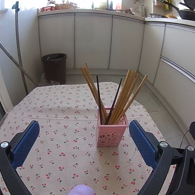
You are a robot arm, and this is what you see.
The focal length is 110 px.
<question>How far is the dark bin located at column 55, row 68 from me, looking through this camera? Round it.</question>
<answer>93 cm</answer>
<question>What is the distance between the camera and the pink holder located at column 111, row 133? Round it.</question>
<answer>27 cm</answer>
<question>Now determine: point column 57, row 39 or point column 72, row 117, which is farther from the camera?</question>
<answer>point column 57, row 39</answer>
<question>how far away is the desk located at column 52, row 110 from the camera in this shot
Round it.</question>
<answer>42 cm</answer>
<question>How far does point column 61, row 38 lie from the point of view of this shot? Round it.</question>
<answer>102 cm</answer>
